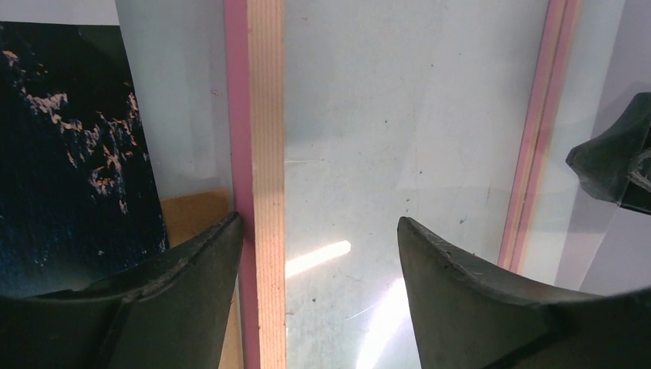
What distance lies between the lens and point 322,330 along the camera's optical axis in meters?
0.22

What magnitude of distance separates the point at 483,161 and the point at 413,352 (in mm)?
187

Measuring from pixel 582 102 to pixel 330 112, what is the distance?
444 mm

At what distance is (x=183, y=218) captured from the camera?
0.455 feet

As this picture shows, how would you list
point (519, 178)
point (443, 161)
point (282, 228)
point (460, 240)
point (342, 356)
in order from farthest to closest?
point (519, 178) > point (460, 240) > point (443, 161) > point (342, 356) > point (282, 228)

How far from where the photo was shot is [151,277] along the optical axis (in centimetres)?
8.1

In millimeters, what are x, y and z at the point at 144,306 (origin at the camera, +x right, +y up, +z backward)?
(-35, -24, -64)

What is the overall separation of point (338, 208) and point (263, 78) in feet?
0.30

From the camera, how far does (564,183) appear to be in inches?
18.86

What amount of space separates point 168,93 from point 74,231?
0.06m

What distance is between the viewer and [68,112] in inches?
4.23

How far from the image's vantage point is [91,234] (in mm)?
118

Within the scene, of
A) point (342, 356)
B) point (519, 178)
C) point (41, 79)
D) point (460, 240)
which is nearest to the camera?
point (41, 79)

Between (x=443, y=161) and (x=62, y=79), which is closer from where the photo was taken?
(x=62, y=79)

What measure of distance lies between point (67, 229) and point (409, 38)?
197 mm

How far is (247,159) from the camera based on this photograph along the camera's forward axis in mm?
139

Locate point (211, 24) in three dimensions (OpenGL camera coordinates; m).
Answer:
(-0.044, 0.062, -0.129)

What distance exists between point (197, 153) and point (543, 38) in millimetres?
346

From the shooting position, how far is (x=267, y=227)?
149 mm

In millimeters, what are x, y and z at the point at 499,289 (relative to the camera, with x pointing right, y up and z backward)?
(37, -22, -69)

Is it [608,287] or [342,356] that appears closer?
[342,356]

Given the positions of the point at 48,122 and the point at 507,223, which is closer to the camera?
the point at 48,122

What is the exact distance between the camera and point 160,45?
0.12 m
